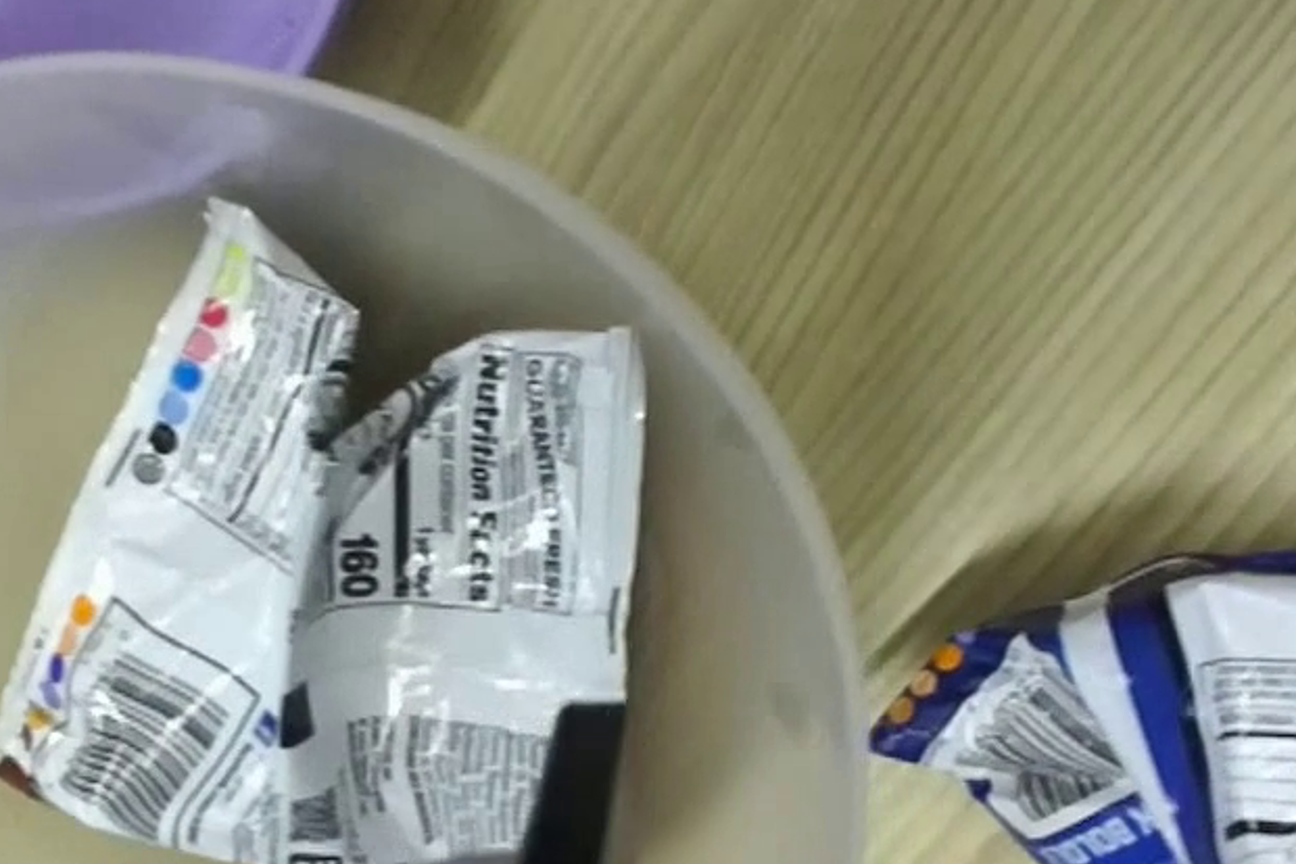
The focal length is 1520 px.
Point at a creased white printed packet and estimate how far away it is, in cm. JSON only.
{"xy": [472, 537], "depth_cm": 27.2}
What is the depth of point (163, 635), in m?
0.28
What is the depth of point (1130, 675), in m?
0.25
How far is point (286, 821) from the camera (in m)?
0.27
